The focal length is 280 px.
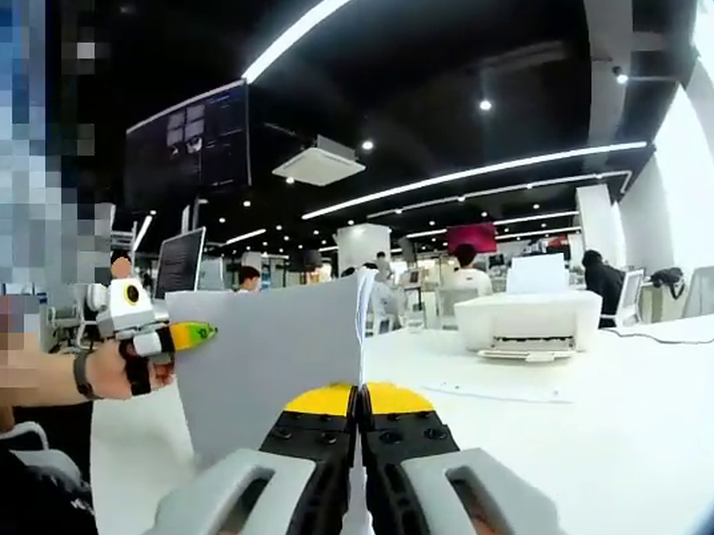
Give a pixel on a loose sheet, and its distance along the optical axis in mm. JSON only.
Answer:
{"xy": [497, 390], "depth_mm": 443}

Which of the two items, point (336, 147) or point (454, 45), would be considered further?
point (336, 147)

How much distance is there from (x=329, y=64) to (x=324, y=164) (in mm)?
1422

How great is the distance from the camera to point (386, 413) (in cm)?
8.4

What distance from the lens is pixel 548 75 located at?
6.000 ft

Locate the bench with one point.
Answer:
(597, 426)

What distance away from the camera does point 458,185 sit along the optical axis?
4.691m

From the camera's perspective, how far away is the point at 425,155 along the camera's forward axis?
3663mm

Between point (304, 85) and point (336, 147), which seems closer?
point (304, 85)

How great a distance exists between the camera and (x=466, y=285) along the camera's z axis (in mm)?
2482

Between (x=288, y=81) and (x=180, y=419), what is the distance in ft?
9.012

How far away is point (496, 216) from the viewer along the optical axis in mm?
5548

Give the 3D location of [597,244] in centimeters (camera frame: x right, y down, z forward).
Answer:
(439.4, -37.5, 372.4)

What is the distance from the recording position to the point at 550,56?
61.79 inches

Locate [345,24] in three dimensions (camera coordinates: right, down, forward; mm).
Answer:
(-90, -1877, 1566)

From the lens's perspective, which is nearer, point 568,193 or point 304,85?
point 304,85

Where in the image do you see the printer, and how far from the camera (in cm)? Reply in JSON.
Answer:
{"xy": [526, 321], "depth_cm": 64.6}

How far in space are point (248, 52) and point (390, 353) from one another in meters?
2.474

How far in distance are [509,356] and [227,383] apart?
2.009 ft

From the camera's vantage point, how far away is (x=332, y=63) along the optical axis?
2.005 m
